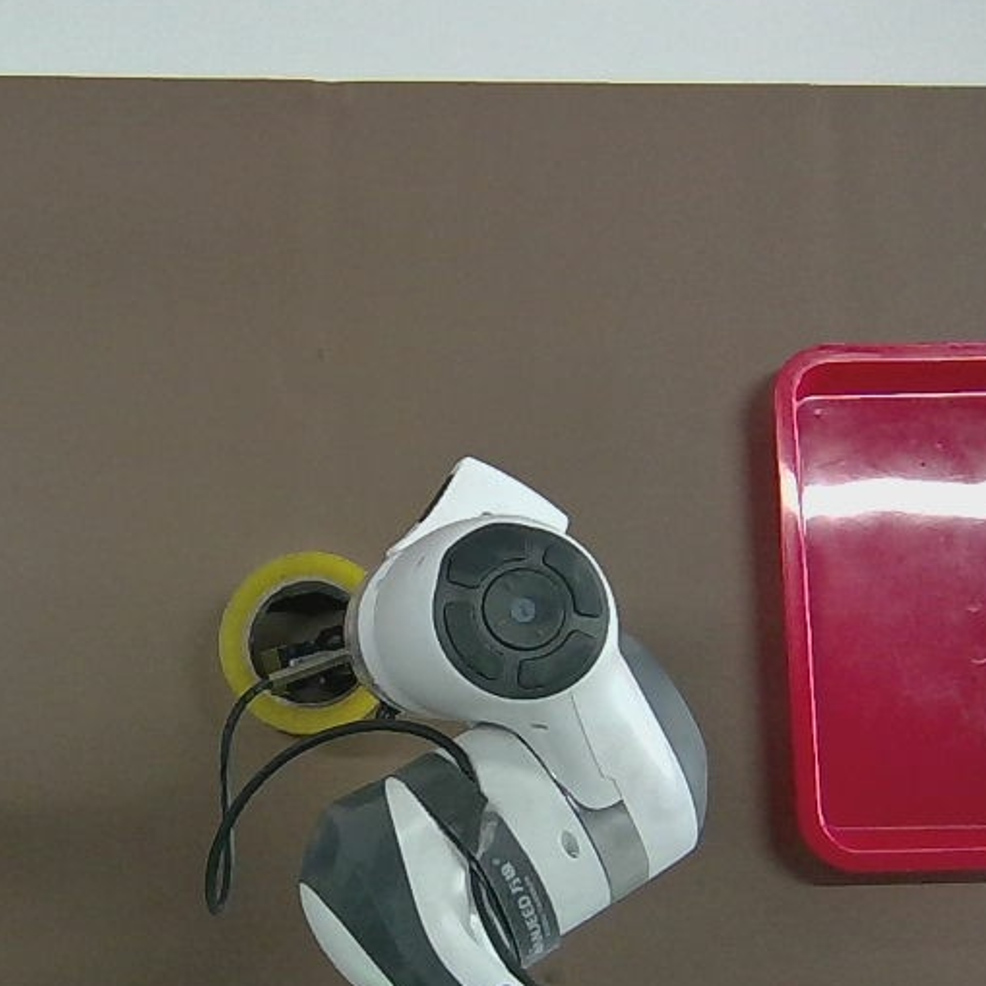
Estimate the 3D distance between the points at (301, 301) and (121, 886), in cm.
40.0
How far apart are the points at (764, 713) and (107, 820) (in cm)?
42.5
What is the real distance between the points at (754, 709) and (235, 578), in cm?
34.3
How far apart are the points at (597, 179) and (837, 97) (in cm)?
17.3
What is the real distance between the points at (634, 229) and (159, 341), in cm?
32.6
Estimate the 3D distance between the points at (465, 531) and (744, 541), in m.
0.404
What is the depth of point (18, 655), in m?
0.854
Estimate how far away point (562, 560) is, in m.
0.513
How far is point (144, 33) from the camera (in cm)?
90.7
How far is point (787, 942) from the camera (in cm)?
84.0
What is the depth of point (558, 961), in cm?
83.8
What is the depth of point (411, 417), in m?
0.876
